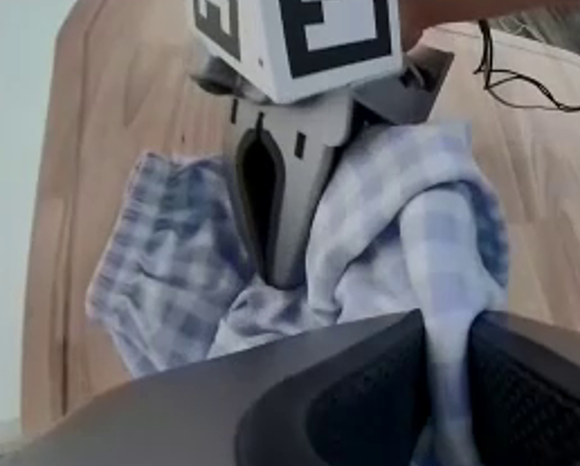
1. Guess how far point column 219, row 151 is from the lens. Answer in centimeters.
28.6
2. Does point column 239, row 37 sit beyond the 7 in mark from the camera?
No
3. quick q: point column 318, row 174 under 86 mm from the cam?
No
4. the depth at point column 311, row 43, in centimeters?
10.6
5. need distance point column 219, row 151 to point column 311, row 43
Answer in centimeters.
19.1
